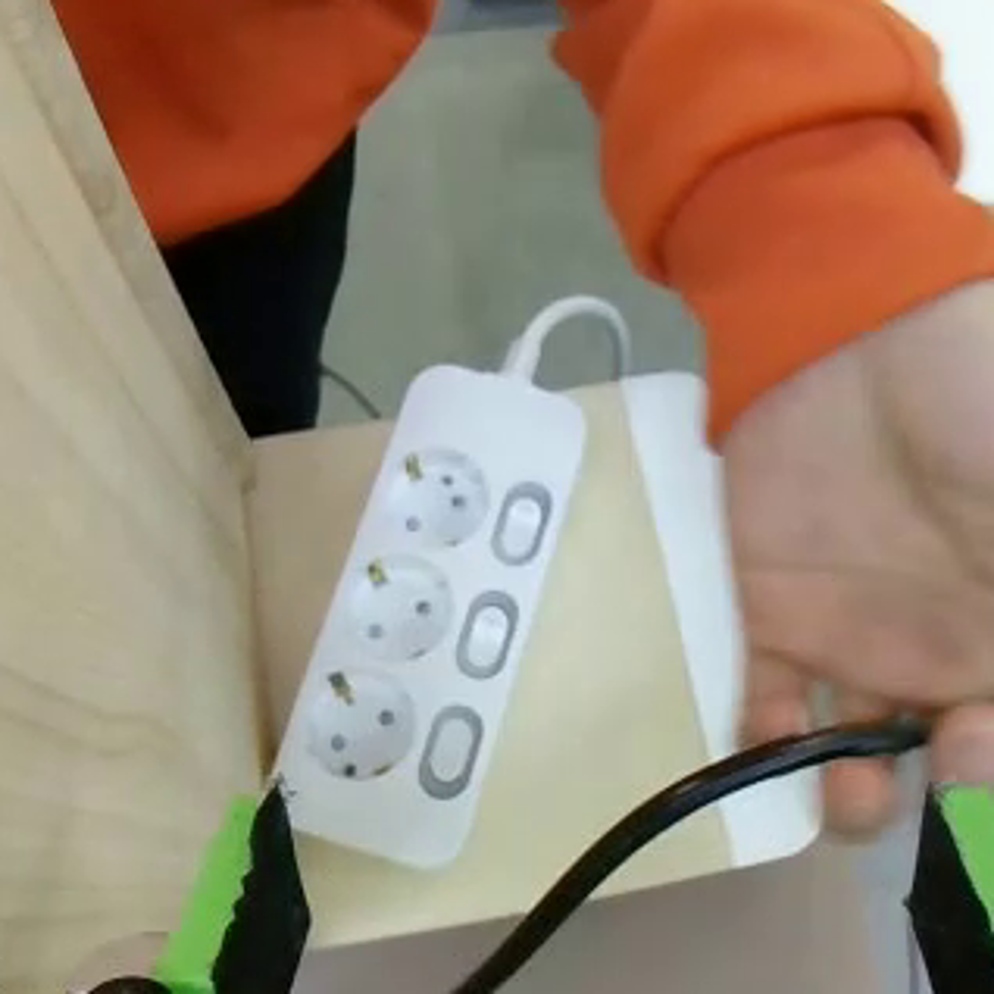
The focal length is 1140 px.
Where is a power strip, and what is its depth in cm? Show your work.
Pixel: (398, 717)
Endpoints: (357, 845), (508, 375)
Span in pixels = √((508 − 357)² + (845 − 375)²) = 494 px
Physical span ≈ 17.7 cm
Depth = focal length × physical span ÷ span in pixels = 1140 × 17.7 ÷ 494 = 40.8 cm
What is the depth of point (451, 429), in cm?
41.1
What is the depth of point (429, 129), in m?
1.66
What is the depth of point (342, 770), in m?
0.36
